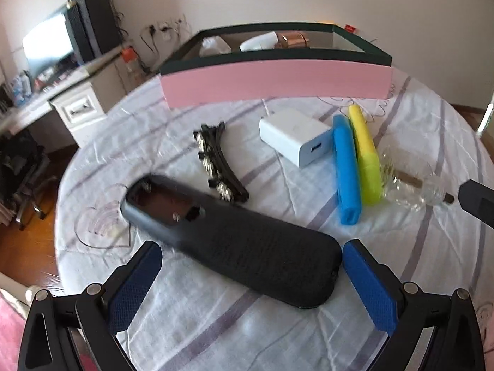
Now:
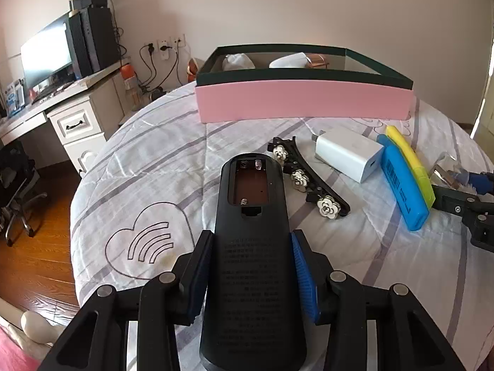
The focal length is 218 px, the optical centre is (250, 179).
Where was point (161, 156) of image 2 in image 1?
[127, 143]
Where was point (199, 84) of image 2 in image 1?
[164, 73]
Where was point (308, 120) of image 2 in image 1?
[269, 101]
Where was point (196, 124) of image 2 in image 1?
[164, 111]
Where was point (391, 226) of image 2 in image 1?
[318, 218]
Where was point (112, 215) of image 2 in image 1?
[83, 196]
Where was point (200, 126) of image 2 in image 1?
[167, 112]
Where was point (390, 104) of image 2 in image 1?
[364, 82]
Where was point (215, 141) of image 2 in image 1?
[173, 127]
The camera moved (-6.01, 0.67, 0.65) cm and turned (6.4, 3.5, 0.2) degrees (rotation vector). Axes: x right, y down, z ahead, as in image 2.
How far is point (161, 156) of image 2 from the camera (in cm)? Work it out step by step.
Same point in image 1: (127, 143)
Lens distortion: too large to triangulate
Estimated depth ≈ 19.3 cm
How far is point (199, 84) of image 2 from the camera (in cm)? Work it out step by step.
Same point in image 1: (164, 73)
Lens distortion: too large to triangulate
Estimated depth ≈ 21.6 cm
